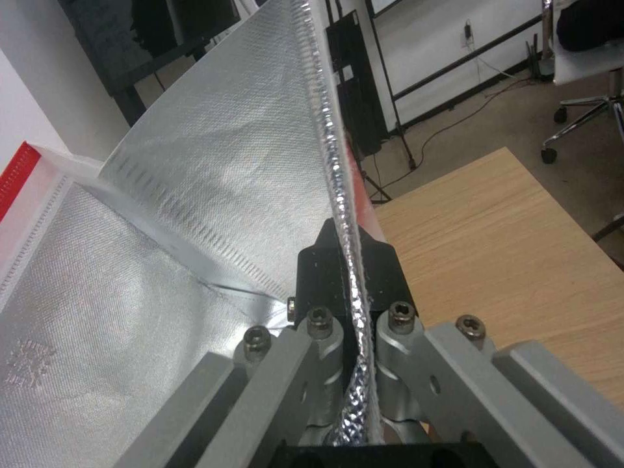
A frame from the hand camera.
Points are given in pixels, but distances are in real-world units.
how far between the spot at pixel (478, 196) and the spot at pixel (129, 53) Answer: The spot at pixel (478, 196) and the spot at pixel (129, 53) are 2.4 feet apart.
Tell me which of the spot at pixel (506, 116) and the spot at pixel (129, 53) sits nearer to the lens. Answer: The nearer to the camera, of the spot at pixel (506, 116) and the spot at pixel (129, 53), is the spot at pixel (129, 53).
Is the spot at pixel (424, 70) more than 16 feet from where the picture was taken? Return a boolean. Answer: false
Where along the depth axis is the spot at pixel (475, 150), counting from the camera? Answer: From where the picture was taken, the spot at pixel (475, 150) is about 6.9 feet away.
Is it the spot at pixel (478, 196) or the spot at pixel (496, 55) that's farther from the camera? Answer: Looking at the spot at pixel (478, 196) and the spot at pixel (496, 55), the one further back is the spot at pixel (496, 55).
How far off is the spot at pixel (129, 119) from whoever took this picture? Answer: Relative to the camera, the spot at pixel (129, 119) sits at a depth of 2.6 feet.
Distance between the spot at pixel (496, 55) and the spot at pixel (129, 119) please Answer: The spot at pixel (496, 55) and the spot at pixel (129, 119) are 9.1 feet apart.
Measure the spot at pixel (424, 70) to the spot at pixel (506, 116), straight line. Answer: In the real scene, the spot at pixel (424, 70) and the spot at pixel (506, 116) are separated by 2.5 feet, point to point.
